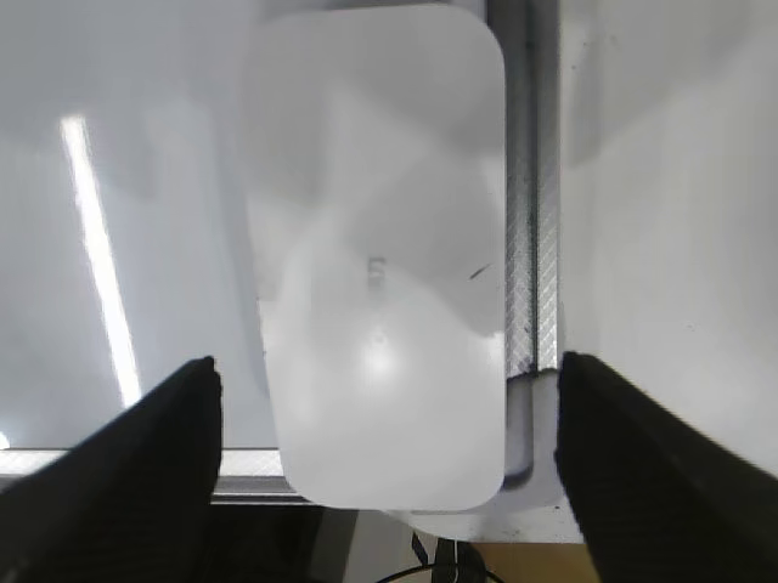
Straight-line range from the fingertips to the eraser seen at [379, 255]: 38 mm.
